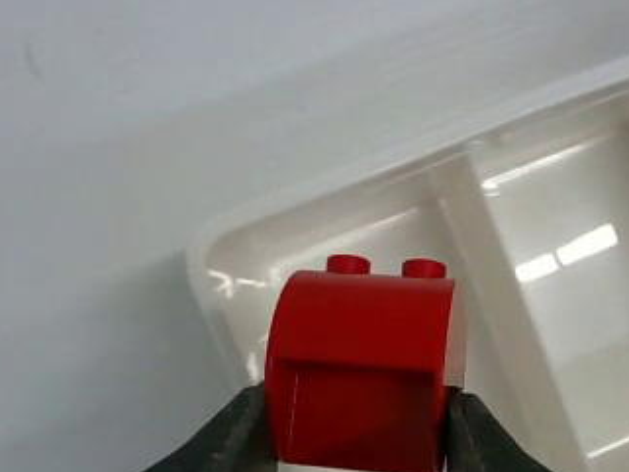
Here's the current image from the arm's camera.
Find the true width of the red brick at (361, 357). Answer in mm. 32 millimetres.
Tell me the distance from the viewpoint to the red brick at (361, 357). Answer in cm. 13.4 centimetres.
